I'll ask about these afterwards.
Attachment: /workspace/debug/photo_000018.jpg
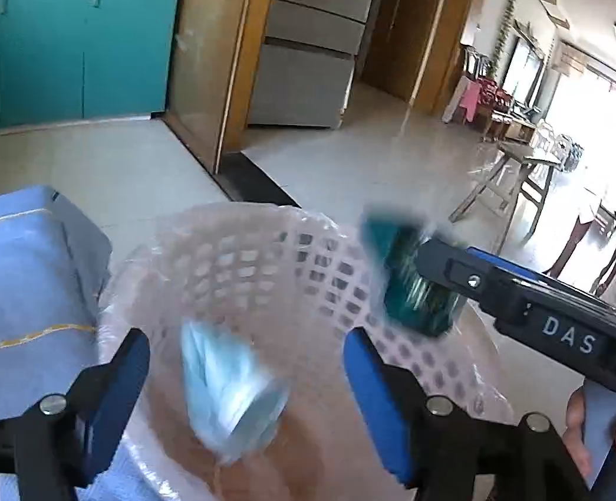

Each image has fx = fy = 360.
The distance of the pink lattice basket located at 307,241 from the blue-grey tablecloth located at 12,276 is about 10.5 inches.
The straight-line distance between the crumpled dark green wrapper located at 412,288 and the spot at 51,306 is 9.7 inches.
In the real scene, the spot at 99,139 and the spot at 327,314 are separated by 58.4 inches, point to point.
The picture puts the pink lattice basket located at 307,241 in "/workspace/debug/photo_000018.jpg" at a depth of 13.2 inches.
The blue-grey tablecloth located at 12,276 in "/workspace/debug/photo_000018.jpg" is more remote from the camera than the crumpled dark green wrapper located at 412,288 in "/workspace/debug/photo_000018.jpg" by 1.6 inches.
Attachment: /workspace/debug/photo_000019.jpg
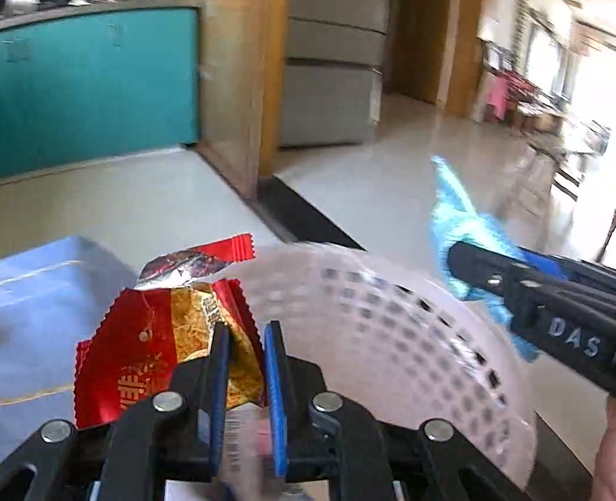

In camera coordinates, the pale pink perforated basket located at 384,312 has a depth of 13.6 inches.
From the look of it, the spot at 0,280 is 11.2 inches from the camera.
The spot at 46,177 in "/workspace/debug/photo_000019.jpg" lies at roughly 54.3 inches from the camera.
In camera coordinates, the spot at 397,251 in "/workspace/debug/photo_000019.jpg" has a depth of 51.5 inches.
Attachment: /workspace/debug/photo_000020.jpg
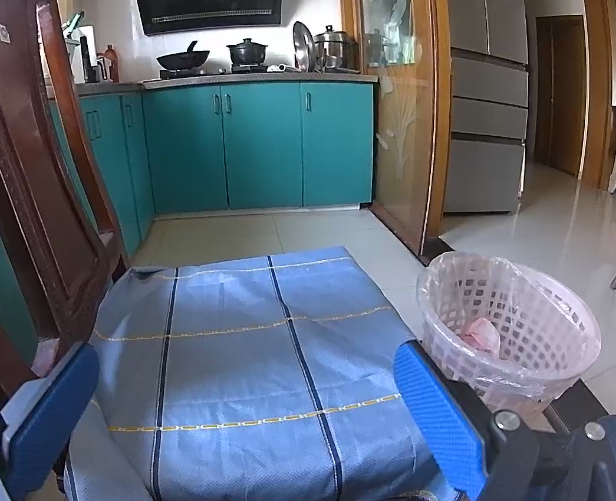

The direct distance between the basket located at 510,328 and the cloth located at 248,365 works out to 17.6 inches.
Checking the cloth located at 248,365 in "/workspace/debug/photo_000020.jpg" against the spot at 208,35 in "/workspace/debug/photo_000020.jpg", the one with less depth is the cloth located at 248,365 in "/workspace/debug/photo_000020.jpg".
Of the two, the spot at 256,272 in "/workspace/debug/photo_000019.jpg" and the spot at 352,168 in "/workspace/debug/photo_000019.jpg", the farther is the spot at 352,168 in "/workspace/debug/photo_000019.jpg".
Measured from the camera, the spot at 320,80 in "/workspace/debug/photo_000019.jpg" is 71.8 inches away.
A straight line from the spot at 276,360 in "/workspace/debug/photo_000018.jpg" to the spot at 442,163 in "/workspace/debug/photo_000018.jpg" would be 96.6 inches long.
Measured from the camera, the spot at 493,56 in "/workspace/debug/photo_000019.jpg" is 139.1 inches away.
